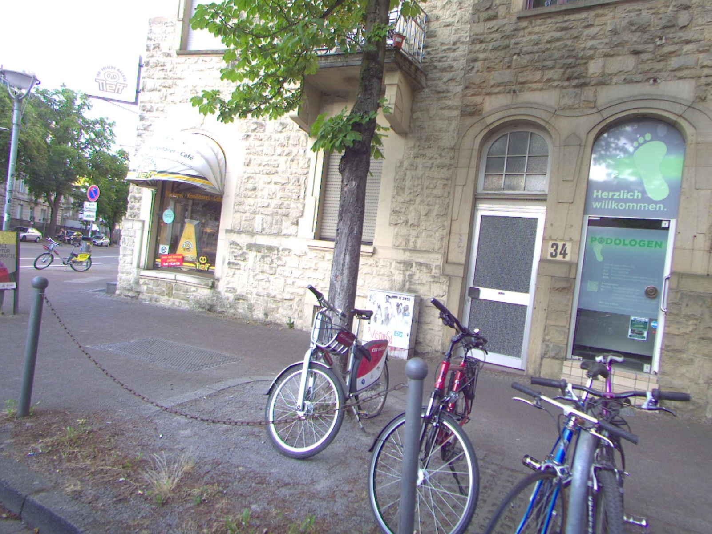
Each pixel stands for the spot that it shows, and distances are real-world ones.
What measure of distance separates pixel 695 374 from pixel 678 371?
6.7 inches

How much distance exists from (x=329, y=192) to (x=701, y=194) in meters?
5.63

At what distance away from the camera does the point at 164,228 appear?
32.6ft

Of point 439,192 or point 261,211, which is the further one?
point 261,211

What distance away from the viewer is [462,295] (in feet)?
22.4

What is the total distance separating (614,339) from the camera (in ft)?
24.7

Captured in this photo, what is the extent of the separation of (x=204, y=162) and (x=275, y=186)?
1.38 meters

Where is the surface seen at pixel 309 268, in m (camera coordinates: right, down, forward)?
(-0.86, 0.03, 8.07)

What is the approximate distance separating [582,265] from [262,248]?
18.2 ft

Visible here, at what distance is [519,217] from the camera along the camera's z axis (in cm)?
665

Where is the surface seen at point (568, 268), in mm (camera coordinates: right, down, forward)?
(2974, 18, 6029)

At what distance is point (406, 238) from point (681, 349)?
4.06 meters

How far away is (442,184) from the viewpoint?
7082 millimetres

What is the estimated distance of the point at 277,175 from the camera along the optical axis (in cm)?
853

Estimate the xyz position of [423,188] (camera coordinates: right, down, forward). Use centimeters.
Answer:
(111, -124, 723)

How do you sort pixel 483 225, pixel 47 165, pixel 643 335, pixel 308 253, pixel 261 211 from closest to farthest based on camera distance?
pixel 643 335 < pixel 483 225 < pixel 308 253 < pixel 261 211 < pixel 47 165

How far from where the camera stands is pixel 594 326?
7.64 m

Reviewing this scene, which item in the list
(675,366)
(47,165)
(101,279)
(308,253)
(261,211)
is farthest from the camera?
(47,165)

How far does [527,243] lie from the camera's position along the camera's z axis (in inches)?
258

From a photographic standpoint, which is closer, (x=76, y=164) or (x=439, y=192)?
(x=439, y=192)

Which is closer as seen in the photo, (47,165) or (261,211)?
(261,211)

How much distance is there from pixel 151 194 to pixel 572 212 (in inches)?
323

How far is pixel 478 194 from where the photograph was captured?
22.6 ft
